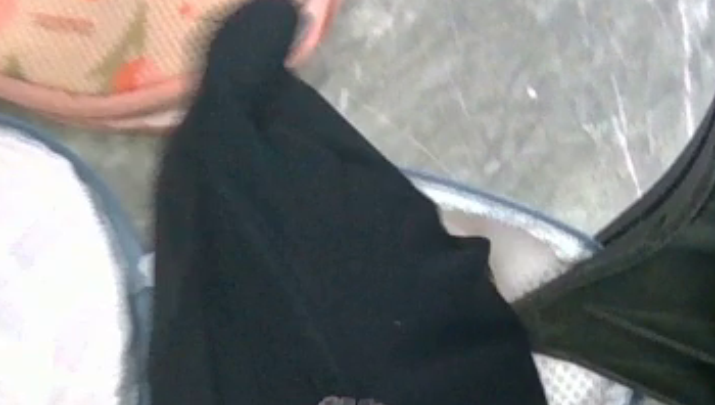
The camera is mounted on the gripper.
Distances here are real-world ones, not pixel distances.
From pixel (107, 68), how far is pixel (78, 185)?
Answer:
11.7 centimeters
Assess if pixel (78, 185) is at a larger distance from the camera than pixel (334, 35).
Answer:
Nope
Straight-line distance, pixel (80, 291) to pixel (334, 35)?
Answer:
21.3 centimeters
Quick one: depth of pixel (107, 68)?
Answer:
38.1 centimeters
